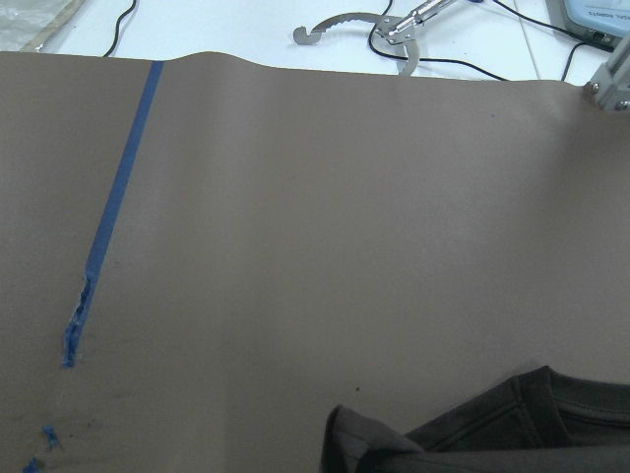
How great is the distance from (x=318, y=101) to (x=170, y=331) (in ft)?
0.698

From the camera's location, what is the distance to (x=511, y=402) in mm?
256

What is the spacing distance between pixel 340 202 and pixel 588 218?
17.7 cm

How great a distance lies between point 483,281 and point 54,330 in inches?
10.34

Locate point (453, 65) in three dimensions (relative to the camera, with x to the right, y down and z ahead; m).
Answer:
(0.169, -0.213, 0.562)

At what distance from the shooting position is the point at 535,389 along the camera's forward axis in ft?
0.850

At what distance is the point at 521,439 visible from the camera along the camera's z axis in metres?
0.246

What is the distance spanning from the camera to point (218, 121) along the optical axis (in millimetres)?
353

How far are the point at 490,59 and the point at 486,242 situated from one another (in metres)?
0.363

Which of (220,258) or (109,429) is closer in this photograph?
(109,429)

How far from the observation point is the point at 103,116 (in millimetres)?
350

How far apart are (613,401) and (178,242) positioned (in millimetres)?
277

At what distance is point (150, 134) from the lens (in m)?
0.344

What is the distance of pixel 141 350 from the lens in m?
0.261

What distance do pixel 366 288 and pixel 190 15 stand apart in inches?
18.73

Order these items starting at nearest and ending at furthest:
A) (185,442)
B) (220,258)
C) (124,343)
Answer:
(185,442) → (124,343) → (220,258)

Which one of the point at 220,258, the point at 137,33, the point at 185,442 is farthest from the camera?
the point at 137,33

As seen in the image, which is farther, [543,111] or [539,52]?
[539,52]

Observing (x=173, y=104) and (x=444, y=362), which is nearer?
(x=444, y=362)

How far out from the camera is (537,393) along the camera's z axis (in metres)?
0.258

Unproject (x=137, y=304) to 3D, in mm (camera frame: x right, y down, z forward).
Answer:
(-107, 39, 275)

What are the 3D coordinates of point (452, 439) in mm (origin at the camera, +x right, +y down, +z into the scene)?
(73, 107, 245)

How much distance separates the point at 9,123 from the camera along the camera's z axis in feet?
1.123
